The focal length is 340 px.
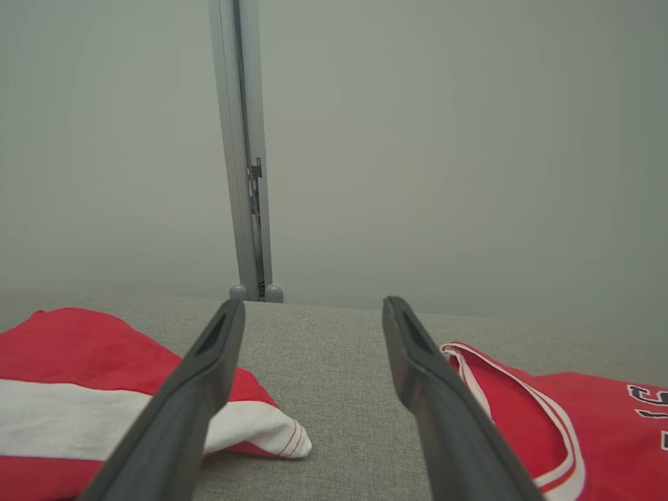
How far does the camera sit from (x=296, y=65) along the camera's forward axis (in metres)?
0.565

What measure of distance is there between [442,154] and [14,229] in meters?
0.909

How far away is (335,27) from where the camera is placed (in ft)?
1.776

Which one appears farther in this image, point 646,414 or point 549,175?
point 549,175

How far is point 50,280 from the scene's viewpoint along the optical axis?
76.0 cm

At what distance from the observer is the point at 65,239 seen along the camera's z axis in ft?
2.339

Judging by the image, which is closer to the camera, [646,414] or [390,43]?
[646,414]

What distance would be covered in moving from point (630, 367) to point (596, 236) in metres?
0.347

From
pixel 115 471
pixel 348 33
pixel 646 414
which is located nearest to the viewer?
pixel 115 471

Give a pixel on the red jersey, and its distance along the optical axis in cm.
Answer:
(602, 431), 22.1 cm

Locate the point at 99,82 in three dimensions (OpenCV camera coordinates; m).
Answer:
(-0.408, -0.294, 0.587)

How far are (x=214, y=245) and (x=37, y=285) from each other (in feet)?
1.601

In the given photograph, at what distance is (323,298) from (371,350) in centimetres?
39.3

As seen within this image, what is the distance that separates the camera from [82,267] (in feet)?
2.421

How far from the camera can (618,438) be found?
217 mm

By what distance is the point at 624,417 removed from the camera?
0.234m

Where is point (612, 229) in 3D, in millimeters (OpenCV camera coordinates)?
(471, -35, 610)

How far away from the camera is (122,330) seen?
0.744 feet
